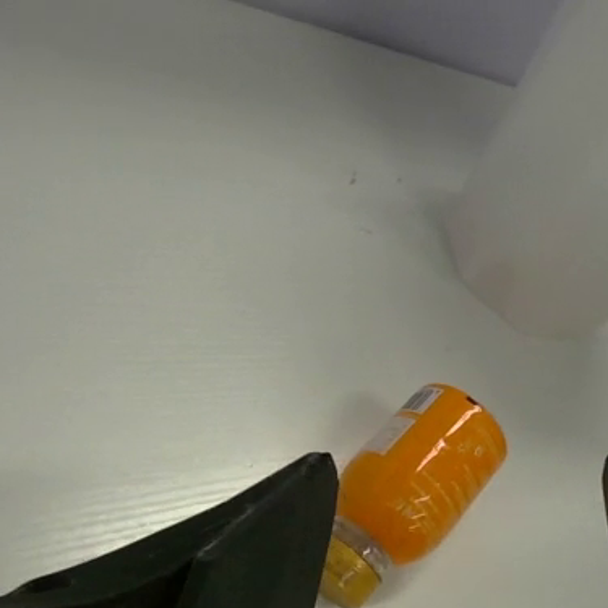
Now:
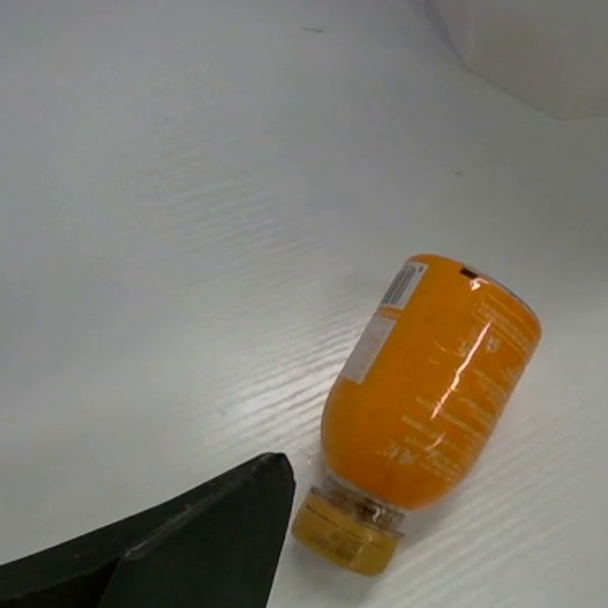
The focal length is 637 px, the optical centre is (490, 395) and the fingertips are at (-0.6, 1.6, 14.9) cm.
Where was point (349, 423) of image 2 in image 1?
[370, 480]
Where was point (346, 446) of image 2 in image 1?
[363, 496]
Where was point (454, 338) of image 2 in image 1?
[455, 440]
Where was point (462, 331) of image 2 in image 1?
[461, 437]
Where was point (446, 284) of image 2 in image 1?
[454, 404]
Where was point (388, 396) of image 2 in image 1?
[403, 467]
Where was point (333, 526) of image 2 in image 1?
[339, 554]
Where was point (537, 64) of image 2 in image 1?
[517, 293]
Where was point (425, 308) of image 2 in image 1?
[438, 416]
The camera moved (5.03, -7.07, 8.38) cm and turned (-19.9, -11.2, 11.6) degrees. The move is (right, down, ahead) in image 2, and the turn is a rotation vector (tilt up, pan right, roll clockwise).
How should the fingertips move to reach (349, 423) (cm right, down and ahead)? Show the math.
In image 1: (370, 480)
Lens distortion: small
With the camera's turn undone = (370, 480) rotated by (19.9, 11.2, -11.6) degrees = (493, 267)
Shift in y = 267 - 423 = -156 px
Pixels from centre = 267 - 395 = -128 px
Depth = (focal length × move down - pixels from centre × move ahead) / shift = (637 × (-7.07) - (-128) × 8.38) / (-156) = (-4503.59 - (-1072.64)) / (-156) = -3430.95 / (-156) = 22.0 cm
Right of the camera = (x - centre x) × depth / focal length = (349 - 490) × 22.0 / 637 = -4.9 cm
Down from the camera = (y - centre y) × depth / focal length = (423 - 395) × 22.0 / 637 = 1.0 cm
Offset = (right, down, depth) - fingertips = (-4.9, 1.0, 22.0) - (-0.6, 1.6, 14.9) = (-4.3, -0.6, 7.1) cm
Would the fingertips close on that exact spot? no
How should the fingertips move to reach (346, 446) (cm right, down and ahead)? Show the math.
In image 1: (363, 496)
Lens distortion: small
With the camera's turn undone = (363, 496) rotated by (19.9, 11.2, -11.6) degrees = (489, 284)
Shift in y = 284 - 446 = -162 px
Pixels from centre = 284 - 395 = -111 px
Depth = (focal length × move down - pixels from centre × move ahead) / shift = (637 × (-7.07) - (-111) × 8.38) / (-162) = (-4503.59 - (-930.18)) / (-162) = -3573.41 / (-162) = 22.1 cm
Right of the camera = (x - centre x) × depth / focal length = (346 - 490) × 22.1 / 637 = -5.0 cm
Down from the camera = (y - centre y) × depth / focal length = (446 - 395) × 22.1 / 637 = 1.8 cm
Offset = (right, down, depth) - fingertips = (-5.0, 1.8, 22.1) - (-0.6, 1.6, 14.9) = (-4.4, 0.2, 7.2) cm
Would the fingertips close on that exact spot? no
